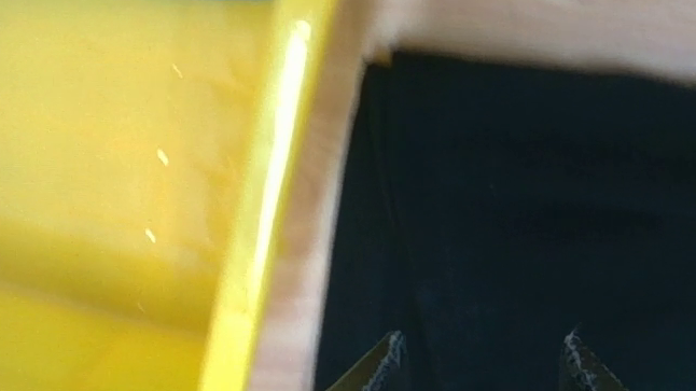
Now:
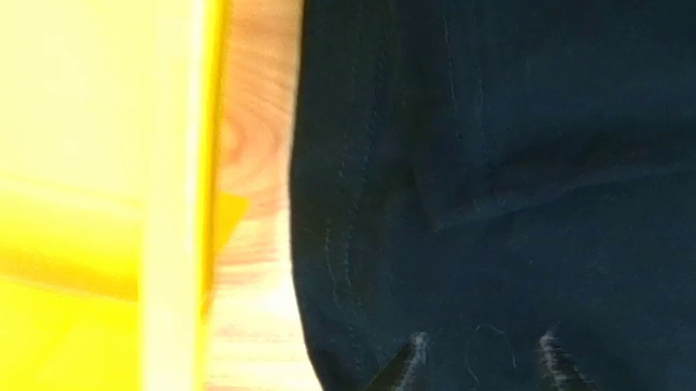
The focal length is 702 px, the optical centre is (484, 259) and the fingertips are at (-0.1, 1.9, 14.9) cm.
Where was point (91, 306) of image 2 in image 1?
[133, 330]
